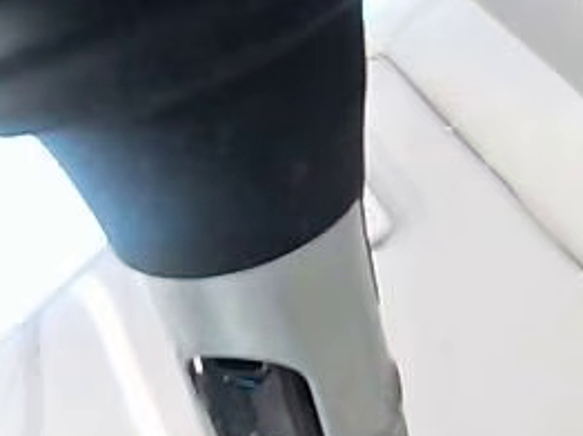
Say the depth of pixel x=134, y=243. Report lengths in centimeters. ~6.5 cm
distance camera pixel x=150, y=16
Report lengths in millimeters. ~51 mm
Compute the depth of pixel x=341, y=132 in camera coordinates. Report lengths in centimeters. ~6.4 cm
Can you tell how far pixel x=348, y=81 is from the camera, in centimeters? ~6.2 cm
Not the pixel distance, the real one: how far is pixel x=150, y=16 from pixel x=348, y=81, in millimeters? ~20 mm
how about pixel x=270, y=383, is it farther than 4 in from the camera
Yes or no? no
